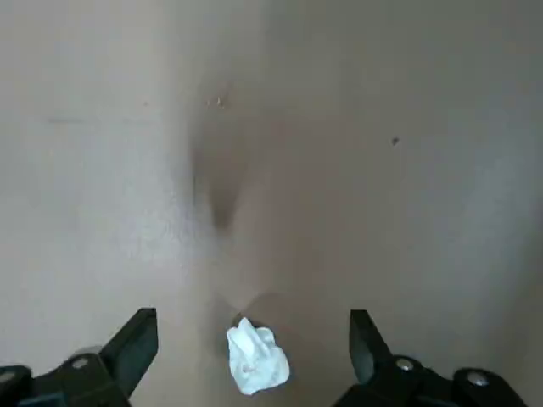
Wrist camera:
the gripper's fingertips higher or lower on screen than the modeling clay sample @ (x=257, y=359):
higher
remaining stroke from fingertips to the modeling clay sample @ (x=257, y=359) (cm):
4.5
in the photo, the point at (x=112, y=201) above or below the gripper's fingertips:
above
